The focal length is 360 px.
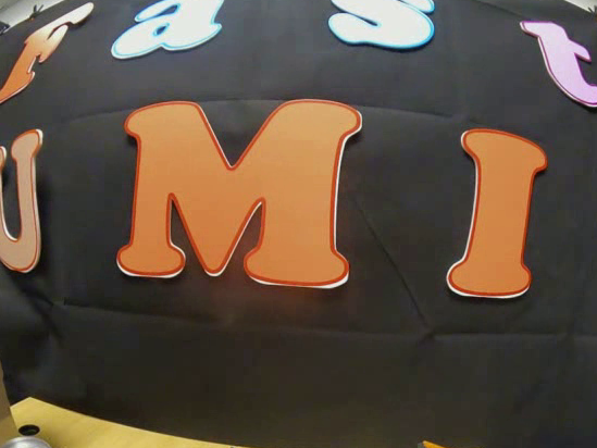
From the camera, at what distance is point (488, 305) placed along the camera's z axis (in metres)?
0.463

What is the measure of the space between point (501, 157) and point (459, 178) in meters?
0.089

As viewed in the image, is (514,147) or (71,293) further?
(71,293)

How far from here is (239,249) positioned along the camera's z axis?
1.590ft

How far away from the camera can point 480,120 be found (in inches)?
18.73

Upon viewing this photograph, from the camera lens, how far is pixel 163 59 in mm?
521

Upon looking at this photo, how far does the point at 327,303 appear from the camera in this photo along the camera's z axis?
0.483 m

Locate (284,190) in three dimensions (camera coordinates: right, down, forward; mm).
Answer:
(-20, -54, 485)

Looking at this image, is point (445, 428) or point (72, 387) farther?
point (72, 387)

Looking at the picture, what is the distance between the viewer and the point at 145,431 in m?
0.534

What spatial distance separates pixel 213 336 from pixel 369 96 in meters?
0.480

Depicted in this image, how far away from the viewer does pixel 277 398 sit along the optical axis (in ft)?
1.627

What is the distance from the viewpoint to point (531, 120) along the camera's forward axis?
469 millimetres

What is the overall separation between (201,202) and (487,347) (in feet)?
1.684

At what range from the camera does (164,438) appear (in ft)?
1.703

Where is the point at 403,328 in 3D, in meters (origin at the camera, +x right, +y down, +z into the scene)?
(0.159, 0.173, 0.476)

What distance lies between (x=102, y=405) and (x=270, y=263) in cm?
49.6

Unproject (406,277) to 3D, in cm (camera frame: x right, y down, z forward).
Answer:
(15.5, 8.4, 47.5)

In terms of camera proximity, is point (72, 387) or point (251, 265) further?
point (72, 387)

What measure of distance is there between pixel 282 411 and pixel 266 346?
0.145m

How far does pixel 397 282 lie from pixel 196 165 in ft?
1.148
